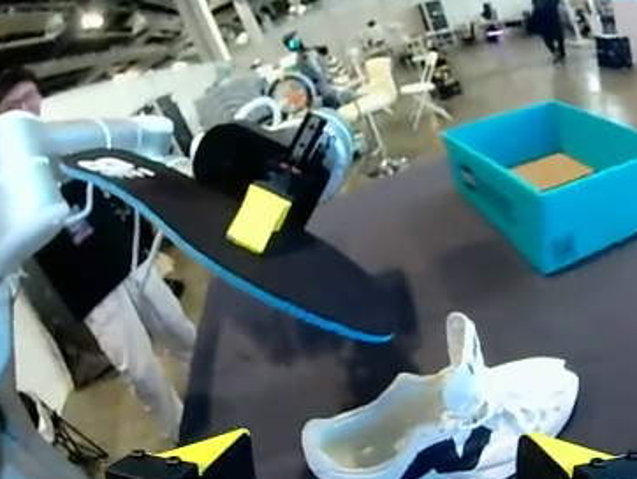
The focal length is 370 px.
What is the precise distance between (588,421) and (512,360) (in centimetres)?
12.8

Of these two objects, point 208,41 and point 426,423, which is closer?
point 426,423

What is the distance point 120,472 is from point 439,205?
0.78 m

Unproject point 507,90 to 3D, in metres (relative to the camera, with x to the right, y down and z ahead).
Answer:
(2.251, -1.985, 3.989)

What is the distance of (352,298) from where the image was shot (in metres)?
0.20

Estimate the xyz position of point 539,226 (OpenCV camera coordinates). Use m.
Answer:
(0.299, -0.028, 0.445)

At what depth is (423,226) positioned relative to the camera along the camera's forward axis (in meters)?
0.73

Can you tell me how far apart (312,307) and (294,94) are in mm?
3231

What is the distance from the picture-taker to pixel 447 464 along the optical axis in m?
0.28

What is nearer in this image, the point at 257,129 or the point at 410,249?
the point at 257,129

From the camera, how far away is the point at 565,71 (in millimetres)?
4141

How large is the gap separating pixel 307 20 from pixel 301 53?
351.4 cm

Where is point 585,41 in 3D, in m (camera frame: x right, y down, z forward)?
(4.412, -3.869, 4.691)

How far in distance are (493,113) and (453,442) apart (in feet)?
12.85

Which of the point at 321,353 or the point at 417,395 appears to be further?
the point at 321,353

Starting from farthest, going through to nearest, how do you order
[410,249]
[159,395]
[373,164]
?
1. [373,164]
2. [159,395]
3. [410,249]

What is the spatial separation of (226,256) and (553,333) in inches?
16.41

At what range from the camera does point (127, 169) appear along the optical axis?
23.0 cm

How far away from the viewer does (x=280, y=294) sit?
175 mm

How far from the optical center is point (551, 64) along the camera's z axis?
4.58 metres

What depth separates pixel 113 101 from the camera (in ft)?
14.30

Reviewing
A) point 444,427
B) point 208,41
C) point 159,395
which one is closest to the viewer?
point 444,427

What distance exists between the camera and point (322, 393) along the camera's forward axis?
0.48 metres
